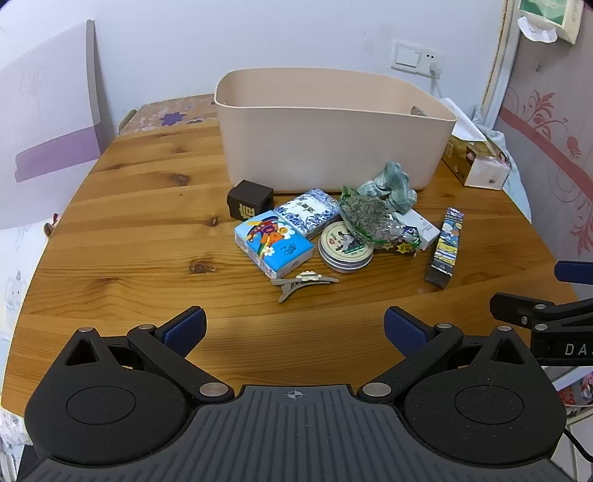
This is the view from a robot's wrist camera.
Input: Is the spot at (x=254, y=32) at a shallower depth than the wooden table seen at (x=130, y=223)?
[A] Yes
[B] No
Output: B
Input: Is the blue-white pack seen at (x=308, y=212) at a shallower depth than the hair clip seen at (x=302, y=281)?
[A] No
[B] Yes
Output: A
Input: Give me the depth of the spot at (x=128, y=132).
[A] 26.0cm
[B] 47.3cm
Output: B
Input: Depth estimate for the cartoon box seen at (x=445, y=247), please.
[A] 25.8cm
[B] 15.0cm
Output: A
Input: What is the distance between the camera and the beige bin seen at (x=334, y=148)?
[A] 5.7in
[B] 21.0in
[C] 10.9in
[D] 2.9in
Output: C
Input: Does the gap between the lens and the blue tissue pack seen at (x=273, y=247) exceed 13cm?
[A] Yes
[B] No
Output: A
